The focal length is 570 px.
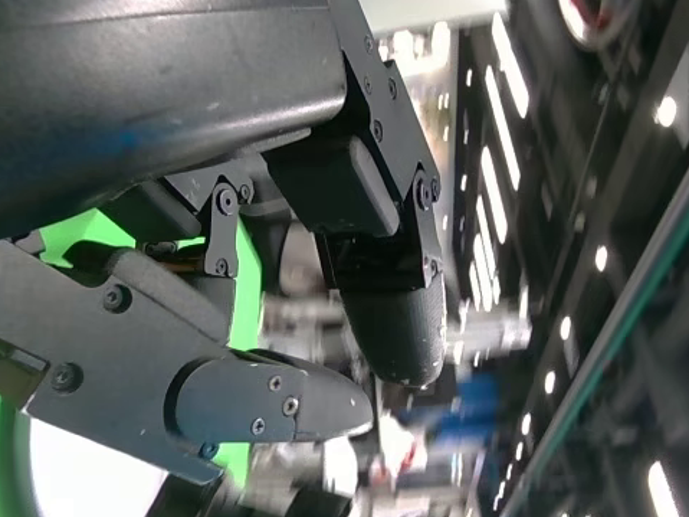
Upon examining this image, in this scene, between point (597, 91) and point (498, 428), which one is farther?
point (498, 428)

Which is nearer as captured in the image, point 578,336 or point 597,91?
point 597,91

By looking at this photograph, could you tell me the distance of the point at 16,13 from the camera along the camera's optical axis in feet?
0.19

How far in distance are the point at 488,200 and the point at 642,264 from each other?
7.506 ft

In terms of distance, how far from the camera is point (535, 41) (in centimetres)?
553.5

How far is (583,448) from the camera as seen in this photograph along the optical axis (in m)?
5.76

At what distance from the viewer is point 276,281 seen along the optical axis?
6.769 ft

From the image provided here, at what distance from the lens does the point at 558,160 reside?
560.2 cm

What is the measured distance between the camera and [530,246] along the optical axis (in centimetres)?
631.0

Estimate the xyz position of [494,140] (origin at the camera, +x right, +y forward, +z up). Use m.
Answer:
(1.590, 5.963, 1.251)

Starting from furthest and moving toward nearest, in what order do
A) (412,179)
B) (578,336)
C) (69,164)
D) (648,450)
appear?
1. (578,336)
2. (648,450)
3. (412,179)
4. (69,164)

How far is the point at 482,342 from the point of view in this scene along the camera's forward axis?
9.011 ft

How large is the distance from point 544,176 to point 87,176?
6.37 metres

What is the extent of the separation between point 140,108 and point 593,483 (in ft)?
21.18

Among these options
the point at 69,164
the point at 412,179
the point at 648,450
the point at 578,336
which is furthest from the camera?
the point at 578,336

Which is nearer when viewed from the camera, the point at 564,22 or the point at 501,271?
the point at 564,22

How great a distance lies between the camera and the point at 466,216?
20.538ft

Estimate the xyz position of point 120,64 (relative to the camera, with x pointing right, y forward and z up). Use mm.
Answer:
(-25, 64, 22)

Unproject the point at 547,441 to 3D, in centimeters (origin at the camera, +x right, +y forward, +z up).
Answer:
(224.0, 610.1, -201.7)

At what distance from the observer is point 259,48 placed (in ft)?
0.27

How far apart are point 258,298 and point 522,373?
5948mm

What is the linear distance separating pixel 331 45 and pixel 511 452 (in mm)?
6875

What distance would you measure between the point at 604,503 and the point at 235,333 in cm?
571.6
